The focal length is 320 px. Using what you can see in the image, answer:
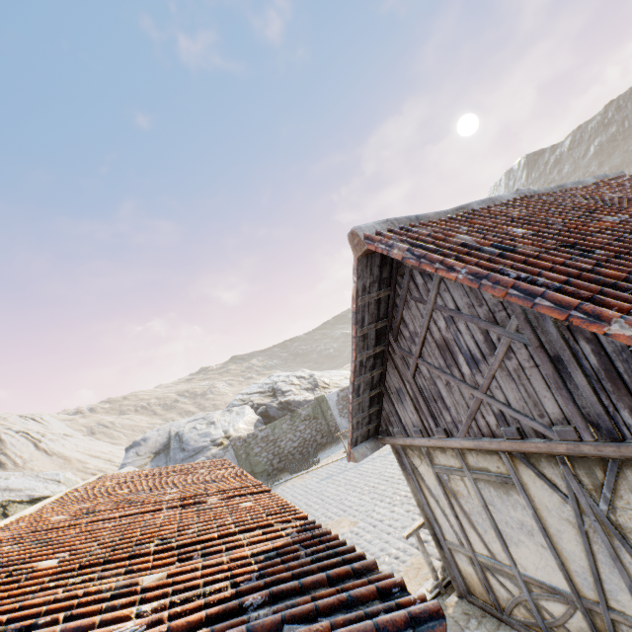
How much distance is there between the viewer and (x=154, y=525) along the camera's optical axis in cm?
421

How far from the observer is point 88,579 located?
112 inches

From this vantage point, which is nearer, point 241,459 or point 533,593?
point 533,593

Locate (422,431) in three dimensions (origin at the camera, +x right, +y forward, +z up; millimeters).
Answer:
(1625, 4836, -1761)

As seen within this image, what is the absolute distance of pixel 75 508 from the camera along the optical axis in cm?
583

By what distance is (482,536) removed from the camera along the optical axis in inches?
190

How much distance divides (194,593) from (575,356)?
3638mm

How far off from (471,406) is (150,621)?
3622 millimetres

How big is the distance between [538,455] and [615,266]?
2259mm

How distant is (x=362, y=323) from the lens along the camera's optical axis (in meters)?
4.48

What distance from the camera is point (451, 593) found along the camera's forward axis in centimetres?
586

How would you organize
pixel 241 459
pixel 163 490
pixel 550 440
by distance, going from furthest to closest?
pixel 241 459 → pixel 163 490 → pixel 550 440

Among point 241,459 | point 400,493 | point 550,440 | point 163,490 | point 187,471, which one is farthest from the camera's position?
point 241,459

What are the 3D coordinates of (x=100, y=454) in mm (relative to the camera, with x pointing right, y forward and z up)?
(-27505, 40281, -17686)

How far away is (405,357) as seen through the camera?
4.72 metres

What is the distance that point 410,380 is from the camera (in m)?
4.73

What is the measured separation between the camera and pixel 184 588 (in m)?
2.48

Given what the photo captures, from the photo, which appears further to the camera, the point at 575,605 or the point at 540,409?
the point at 575,605

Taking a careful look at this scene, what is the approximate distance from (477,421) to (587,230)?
8.32 ft

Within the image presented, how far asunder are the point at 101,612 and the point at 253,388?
3202 cm

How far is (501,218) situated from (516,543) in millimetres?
4379

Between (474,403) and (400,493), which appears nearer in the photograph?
(474,403)

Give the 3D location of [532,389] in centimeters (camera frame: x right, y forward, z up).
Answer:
(219, 320, -74)
